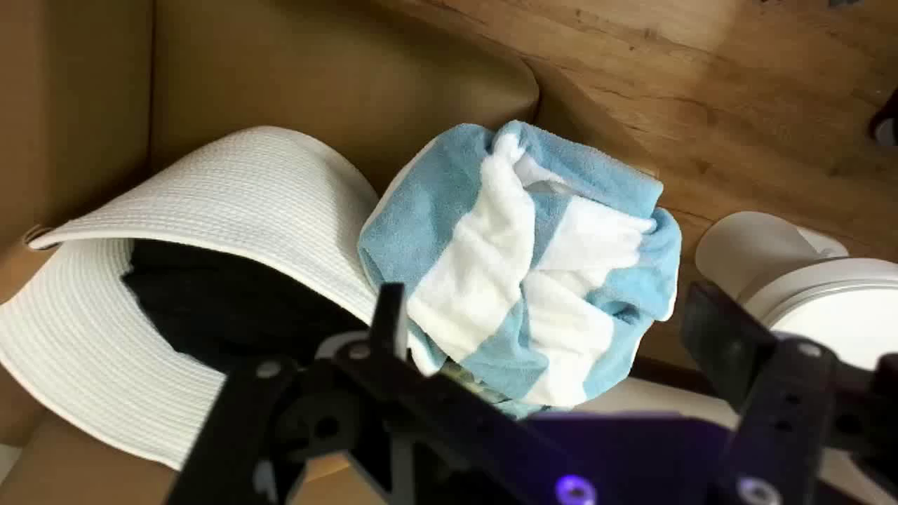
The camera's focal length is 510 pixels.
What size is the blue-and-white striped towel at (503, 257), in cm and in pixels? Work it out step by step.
Actual size ≈ 36.8 cm
Edges: (374, 210), (665, 318)
Size in the image = √((665 − 374)² + (318 − 210)²) = 310 px
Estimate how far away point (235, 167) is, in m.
0.61
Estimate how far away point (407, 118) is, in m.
0.76
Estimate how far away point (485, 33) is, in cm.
117.3
